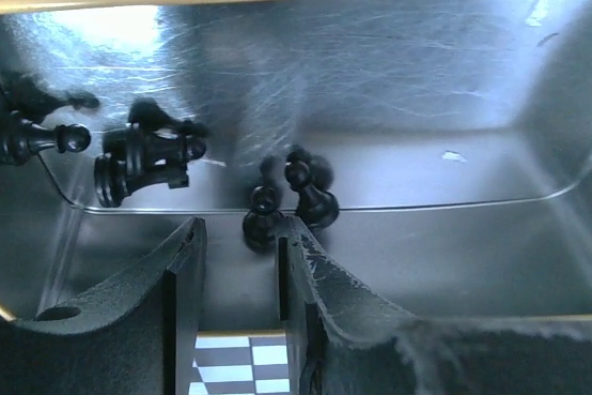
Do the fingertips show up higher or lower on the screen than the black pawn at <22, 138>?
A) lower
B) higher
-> A
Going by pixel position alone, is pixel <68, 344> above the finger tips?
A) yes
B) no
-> B
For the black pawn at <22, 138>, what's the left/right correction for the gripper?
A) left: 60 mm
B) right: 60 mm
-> A
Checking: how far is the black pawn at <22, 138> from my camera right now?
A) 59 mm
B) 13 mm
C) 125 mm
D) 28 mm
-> C
